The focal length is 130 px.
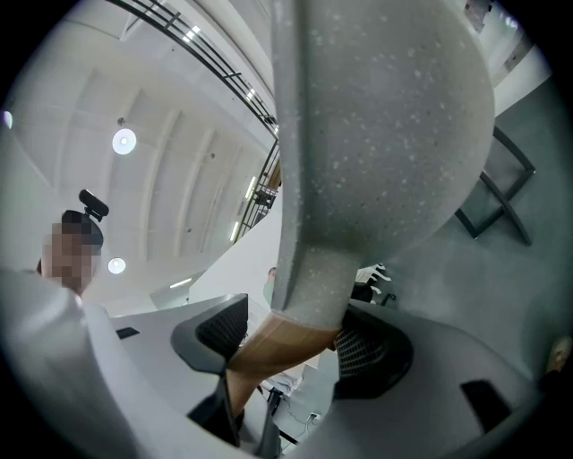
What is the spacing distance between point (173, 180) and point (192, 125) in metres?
1.755

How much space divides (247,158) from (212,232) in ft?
11.859

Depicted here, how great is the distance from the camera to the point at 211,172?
435.5cm

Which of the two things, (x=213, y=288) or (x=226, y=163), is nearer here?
(x=213, y=288)

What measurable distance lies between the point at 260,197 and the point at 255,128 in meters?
2.345

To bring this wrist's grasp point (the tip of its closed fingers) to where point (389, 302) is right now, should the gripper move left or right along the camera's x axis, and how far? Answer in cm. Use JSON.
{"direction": "right", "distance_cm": 114.8}

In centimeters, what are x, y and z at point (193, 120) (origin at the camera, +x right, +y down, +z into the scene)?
(-274.6, -320.7, 285.0)

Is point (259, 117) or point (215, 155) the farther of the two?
point (215, 155)

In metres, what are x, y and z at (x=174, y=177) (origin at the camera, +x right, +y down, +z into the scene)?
(-3.482, -1.602, 3.299)

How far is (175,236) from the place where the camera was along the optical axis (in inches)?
162.49

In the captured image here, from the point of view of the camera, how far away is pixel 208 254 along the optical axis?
588.8 centimetres

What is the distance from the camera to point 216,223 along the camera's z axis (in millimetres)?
5596

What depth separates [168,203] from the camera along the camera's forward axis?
3.478m

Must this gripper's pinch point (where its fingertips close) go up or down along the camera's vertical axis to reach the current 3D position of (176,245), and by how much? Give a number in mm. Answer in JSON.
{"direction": "down", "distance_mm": 513}

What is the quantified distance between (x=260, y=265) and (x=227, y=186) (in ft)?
14.326

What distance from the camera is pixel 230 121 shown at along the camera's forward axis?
10.012 feet

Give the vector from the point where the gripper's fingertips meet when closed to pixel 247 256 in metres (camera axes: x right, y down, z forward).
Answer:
(-0.712, 0.425, 2.246)

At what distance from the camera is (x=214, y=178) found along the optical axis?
15.041 ft

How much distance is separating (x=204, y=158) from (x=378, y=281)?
5.568 meters

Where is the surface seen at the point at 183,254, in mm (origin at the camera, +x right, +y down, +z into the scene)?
(-4210, 965, 4639)

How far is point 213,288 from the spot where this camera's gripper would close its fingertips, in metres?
3.153

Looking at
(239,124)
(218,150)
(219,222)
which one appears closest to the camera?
(239,124)

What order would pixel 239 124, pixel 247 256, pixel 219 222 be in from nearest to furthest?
pixel 247 256
pixel 239 124
pixel 219 222

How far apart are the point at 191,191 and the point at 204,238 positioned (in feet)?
7.259

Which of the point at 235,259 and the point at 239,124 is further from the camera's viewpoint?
the point at 239,124

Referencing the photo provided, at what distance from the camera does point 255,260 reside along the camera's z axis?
231.7 cm

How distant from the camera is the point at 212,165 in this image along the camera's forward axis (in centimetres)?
424.1
